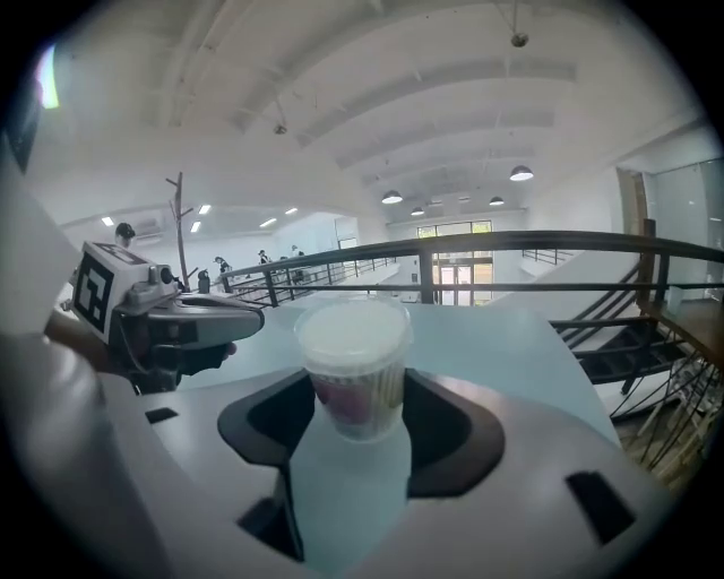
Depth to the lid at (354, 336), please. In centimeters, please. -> roughly 7.5 cm
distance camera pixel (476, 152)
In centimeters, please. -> roughly 327.4 cm
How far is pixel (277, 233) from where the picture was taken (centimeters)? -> roughly 585.1 cm
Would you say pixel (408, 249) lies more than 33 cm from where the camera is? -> yes
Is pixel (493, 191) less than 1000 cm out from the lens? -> yes
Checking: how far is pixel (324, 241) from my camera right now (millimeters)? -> roughly 5825 mm
